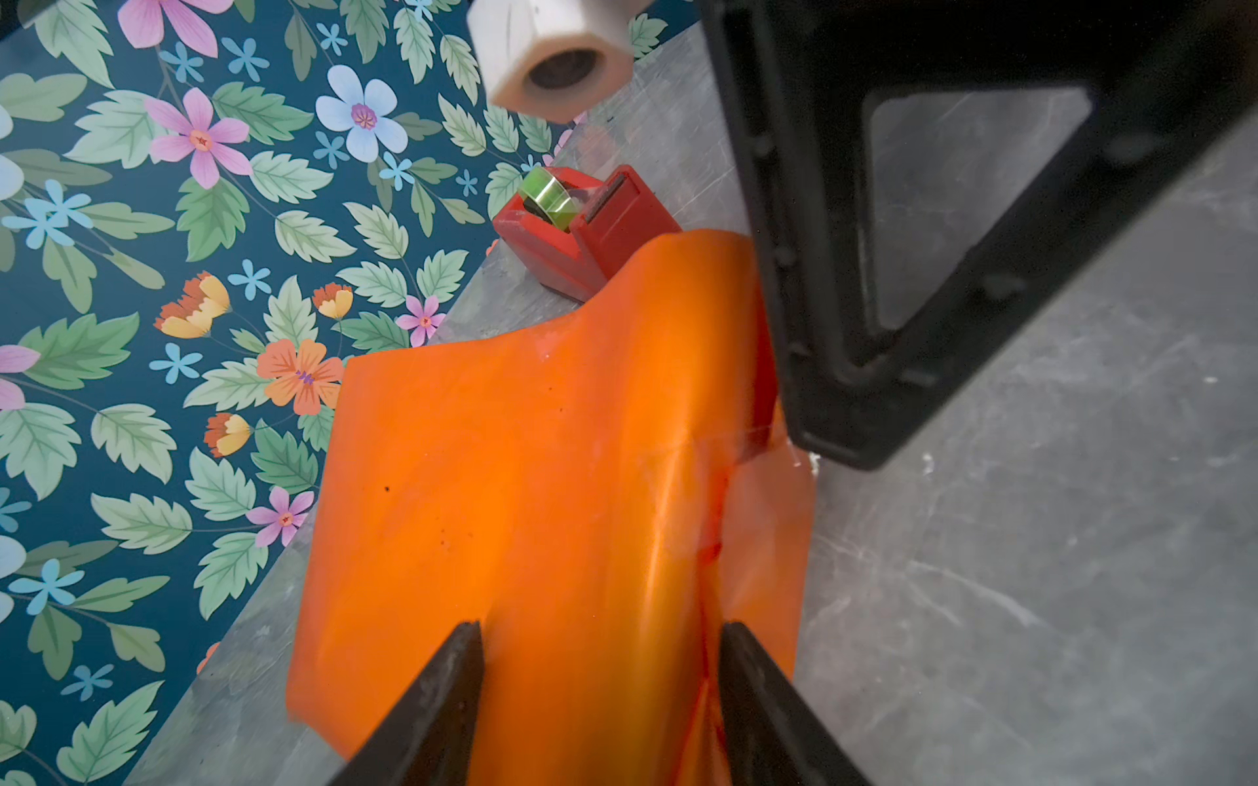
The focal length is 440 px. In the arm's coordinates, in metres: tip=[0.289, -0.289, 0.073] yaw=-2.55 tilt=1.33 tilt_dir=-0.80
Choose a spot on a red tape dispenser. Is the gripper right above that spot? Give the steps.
Red tape dispenser: pixel (574, 224)
Going straight down, the gripper lands at: (609, 643)
Gap right in the image: about -0.017 m
Gap up in the image: about 0.203 m
Image right, in the arm's axes = (cos(yaw), sin(yaw)) = (cos(-2.55), sin(-2.55)) = (-0.830, -0.558)
Image up, in the arm's axes = (-sin(yaw), cos(yaw)) = (0.558, -0.830)
Move = gap right * image right + gap up * image up = -0.017 * (-0.830, -0.558) + 0.203 * (0.558, -0.830) = (0.127, -0.159) m
Target = tip + move = (0.289, -0.289) + (0.127, -0.159) = (0.416, -0.448) m
Distance to move = sqrt(0.127^2 + (-0.159)^2) = 0.203 m
Lined up (within 0.02 m)? 0.203 >= 0.02, so no
